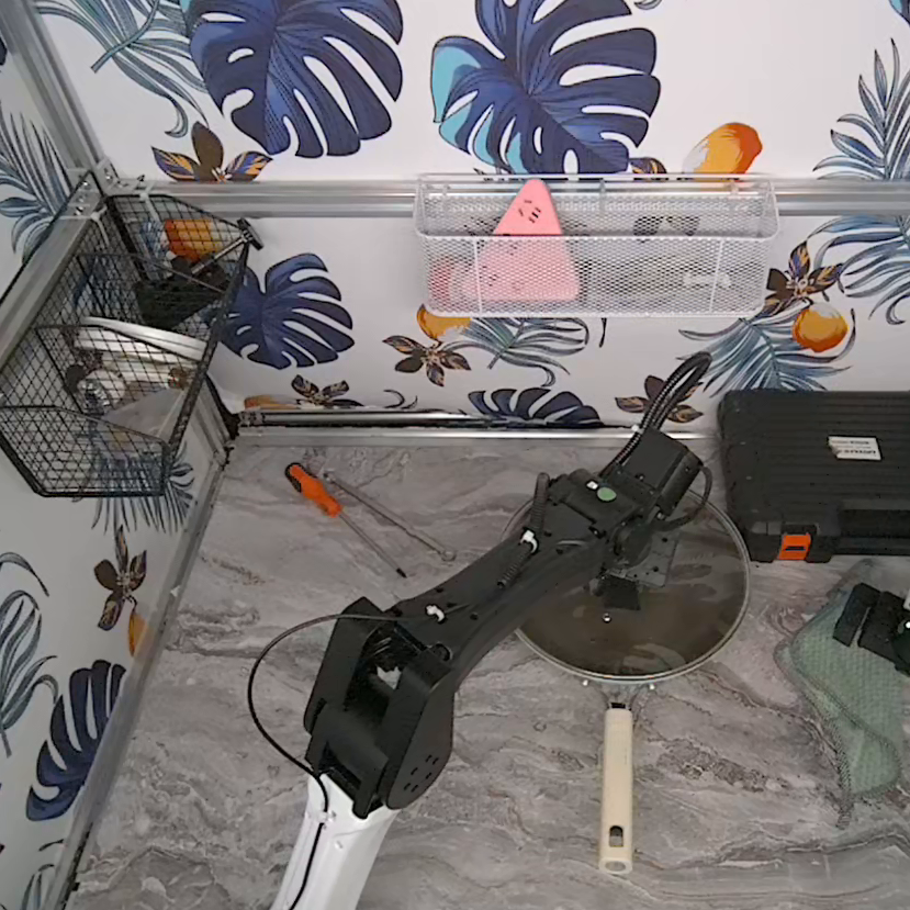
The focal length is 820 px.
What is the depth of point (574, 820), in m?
0.883
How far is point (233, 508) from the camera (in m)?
1.160
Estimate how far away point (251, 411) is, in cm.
131.8
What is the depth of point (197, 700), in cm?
97.2
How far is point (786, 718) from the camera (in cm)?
96.0
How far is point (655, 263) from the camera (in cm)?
97.0
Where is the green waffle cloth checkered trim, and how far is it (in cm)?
(860, 700), 94.4 cm
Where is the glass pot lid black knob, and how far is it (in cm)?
(687, 614), 100.0 cm
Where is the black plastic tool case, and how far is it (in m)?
(829, 472), 1.113 m
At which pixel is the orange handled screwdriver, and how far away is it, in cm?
(298, 475), 116.0 cm
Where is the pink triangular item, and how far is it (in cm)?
(527, 249), 93.4 cm
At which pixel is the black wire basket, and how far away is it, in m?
(87, 377), 0.851 m
